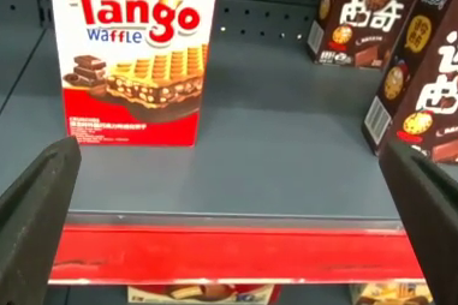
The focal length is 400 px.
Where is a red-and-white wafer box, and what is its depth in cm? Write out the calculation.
Location: (132, 43)
Opposite edges: (57, 46), (208, 46)
Span in pixels = 208 - 57 = 151 px
Real span: about 9.6 cm
Distance = focal length * real span / span in pixels = 400 * 9.6 / 151 = 25.4 cm
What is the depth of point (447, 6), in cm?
25.8
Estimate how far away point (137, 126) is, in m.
0.30
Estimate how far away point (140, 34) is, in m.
0.25
